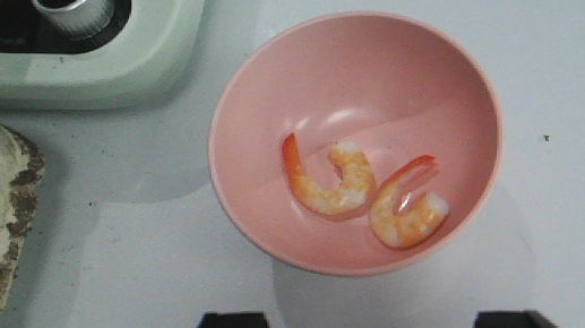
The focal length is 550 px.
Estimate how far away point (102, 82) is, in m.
0.284
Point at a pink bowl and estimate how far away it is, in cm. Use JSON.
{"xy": [376, 80], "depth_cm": 30.7}
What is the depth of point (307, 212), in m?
0.298
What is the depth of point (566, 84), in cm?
32.5
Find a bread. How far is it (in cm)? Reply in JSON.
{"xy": [20, 160], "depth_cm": 28.6}
